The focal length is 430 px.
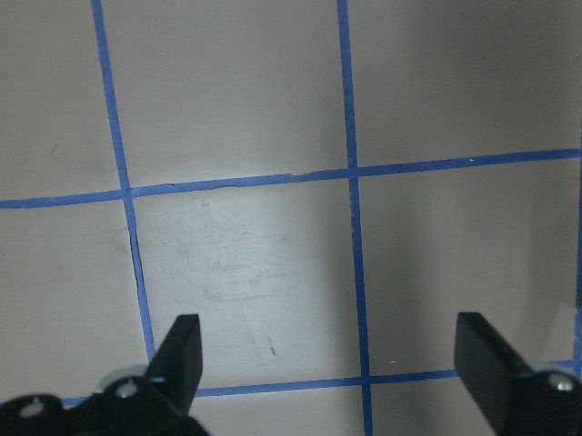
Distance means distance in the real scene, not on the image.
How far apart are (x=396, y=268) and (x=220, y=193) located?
206mm

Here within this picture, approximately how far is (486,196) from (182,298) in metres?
0.345

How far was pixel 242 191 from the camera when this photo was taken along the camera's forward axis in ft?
1.469

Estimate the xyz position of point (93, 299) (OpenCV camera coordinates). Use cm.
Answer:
(-22.7, 9.2, 47.0)

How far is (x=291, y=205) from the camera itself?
1.477 feet

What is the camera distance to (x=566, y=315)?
1.543 feet

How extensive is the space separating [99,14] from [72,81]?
7.1cm

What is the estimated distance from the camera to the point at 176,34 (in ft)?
1.378

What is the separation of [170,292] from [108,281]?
0.069 metres

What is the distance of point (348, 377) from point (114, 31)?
444mm

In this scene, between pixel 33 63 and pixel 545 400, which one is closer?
pixel 545 400

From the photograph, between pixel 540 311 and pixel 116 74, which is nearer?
pixel 116 74

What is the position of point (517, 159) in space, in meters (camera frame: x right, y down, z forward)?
(0.227, -0.059, 0.440)

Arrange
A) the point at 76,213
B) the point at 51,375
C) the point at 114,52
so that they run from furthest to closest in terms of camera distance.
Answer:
the point at 51,375 → the point at 76,213 → the point at 114,52

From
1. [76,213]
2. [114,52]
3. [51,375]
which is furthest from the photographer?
[51,375]

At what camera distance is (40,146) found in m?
0.440

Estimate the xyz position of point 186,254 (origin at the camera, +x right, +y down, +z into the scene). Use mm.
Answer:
(-121, 41, 461)

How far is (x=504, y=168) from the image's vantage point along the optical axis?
44.1 cm

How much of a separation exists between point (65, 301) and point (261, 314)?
21.8cm

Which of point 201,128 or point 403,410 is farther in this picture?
point 403,410

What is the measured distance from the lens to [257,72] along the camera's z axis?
426 mm

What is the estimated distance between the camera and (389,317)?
0.472m

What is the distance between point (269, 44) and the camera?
0.421 metres
